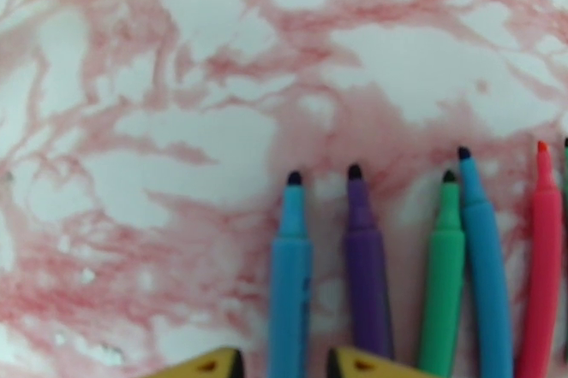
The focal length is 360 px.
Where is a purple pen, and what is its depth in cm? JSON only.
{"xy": [366, 259], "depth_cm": 12.6}
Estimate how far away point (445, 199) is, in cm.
13.2
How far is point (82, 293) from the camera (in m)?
0.133
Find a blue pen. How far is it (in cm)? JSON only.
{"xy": [487, 268], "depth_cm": 12.3}
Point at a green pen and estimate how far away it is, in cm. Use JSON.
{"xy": [444, 268], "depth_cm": 12.4}
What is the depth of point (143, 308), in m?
0.133
